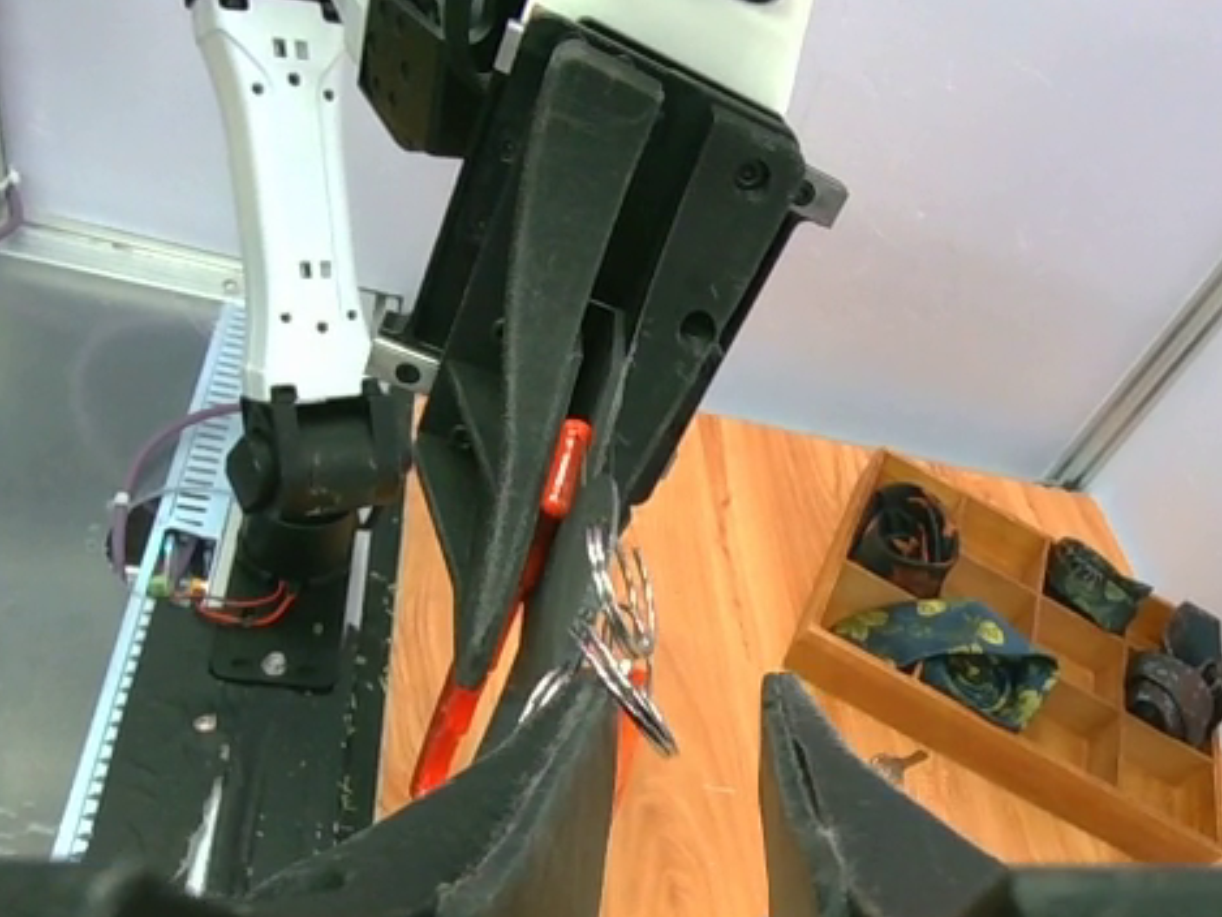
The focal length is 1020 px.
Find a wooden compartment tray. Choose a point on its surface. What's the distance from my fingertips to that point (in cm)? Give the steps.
Where the fingertips would meet: pixel (685, 697), depth ≈ 14.9 cm
Wooden compartment tray: pixel (1087, 764), depth ≈ 79.4 cm
Ahead = object depth - fingertip depth = 79.4 - 14.9 = 64.5 cm
Right of the fingertips ≈ 28.8 cm
Down from the fingertips ≈ 13.8 cm
Distance = √(ahead² + right² + down²) = √(64.5² + 28.8² + 13.8²) = 72.0 cm
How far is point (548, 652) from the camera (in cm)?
18.8
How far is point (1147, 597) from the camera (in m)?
0.869
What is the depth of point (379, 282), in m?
0.859
